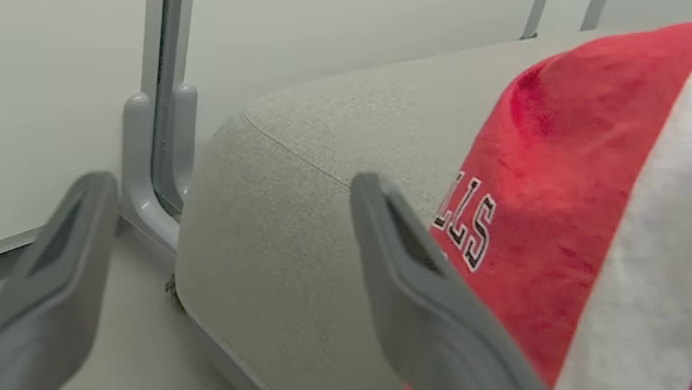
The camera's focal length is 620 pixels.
The surface at [517, 165] sits 222 mm from the camera.
Of the surface at [232, 237] and the surface at [629, 158], the more distant from the viewpoint is the surface at [232, 237].
The straight-line distance between the surface at [164, 221] and the surface at [629, 158] is 726 mm.
